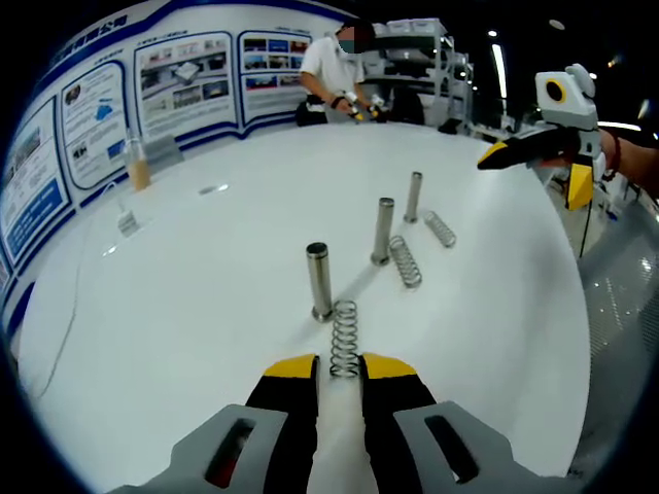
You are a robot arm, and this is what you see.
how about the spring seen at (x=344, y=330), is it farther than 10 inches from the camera no
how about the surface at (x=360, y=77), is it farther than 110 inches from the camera no
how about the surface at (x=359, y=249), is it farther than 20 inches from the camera no
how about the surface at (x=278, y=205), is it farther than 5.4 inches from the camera yes
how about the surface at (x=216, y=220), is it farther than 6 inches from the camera yes
